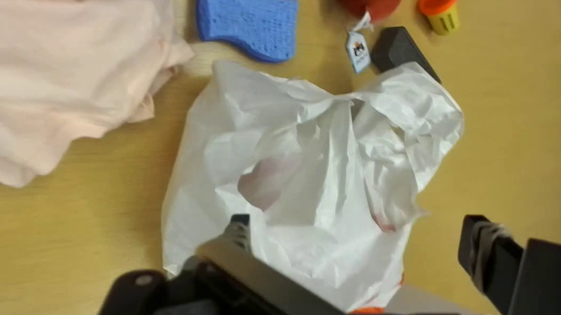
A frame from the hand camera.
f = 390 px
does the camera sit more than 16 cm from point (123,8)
yes
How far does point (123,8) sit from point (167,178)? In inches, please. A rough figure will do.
The straight-line distance between point (167,178) and point (123,8) is 7 in.
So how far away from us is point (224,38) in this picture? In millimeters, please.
The z-distance from the camera to point (224,38) is 378 mm.
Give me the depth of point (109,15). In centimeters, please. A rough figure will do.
From the lens, point (109,15) is about 26 cm away.
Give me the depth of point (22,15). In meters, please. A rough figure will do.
Relative to the camera, point (22,15) sits at a depth of 0.22 m.
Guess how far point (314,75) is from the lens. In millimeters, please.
The distance from the camera to point (314,75) is 475 mm.
